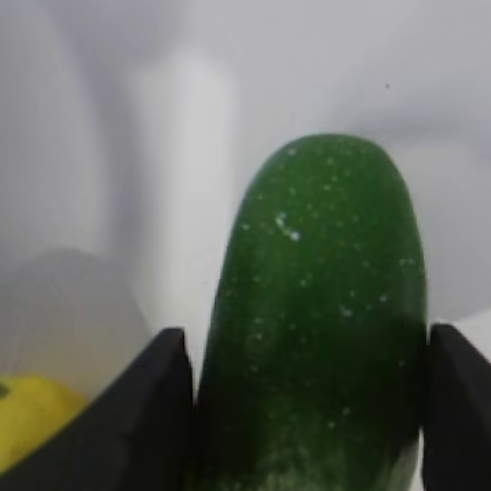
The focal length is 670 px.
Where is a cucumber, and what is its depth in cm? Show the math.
Position in the image: (306, 439)
Edge pixels: (206, 353), (422, 382)
Size in pixels = √((422 - 206)² + (382 - 353)²) = 218 px
True size ≈ 3.7 cm
Distance = focal length × true size / size in pixels = 670 × 3.7 / 218 = 11.4 cm
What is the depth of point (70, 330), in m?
0.16
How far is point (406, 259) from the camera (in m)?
0.12
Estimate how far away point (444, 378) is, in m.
0.10
